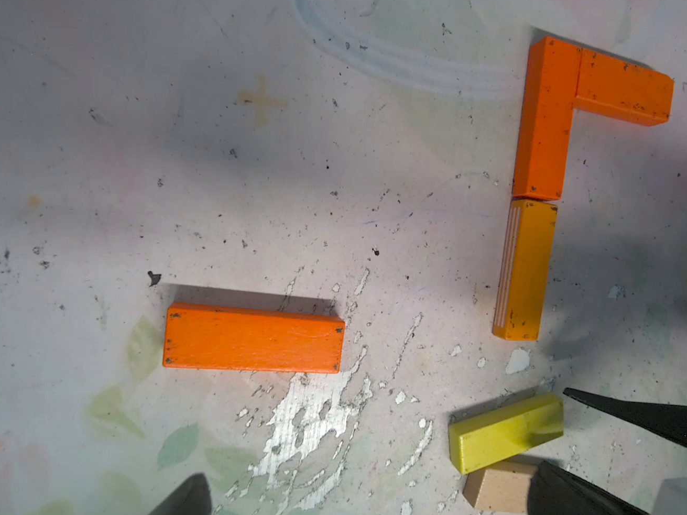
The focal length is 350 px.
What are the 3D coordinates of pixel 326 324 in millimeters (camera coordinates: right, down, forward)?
(-9, 35, 192)

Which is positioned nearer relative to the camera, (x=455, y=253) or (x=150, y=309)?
(x=150, y=309)

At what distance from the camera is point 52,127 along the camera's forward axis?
171mm

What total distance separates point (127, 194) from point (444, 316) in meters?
0.188

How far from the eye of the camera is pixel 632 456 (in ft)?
0.931

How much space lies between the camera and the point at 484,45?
218 millimetres

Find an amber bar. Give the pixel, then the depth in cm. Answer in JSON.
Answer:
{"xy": [527, 269], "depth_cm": 22.4}

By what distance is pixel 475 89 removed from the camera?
0.718 feet

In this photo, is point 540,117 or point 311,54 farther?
point 540,117

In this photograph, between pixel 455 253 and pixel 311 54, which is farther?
pixel 455 253

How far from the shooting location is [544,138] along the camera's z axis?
218 millimetres

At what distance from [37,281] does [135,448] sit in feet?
0.298

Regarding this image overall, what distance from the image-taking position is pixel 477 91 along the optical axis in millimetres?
219

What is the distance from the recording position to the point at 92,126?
0.174 metres

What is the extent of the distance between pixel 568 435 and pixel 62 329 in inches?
13.43

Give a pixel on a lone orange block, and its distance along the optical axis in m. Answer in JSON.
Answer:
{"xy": [253, 337], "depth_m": 0.185}

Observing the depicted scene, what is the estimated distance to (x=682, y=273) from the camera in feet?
0.913

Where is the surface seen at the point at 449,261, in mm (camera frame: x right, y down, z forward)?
(69, 3, 224)

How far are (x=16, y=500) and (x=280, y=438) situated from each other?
126 mm
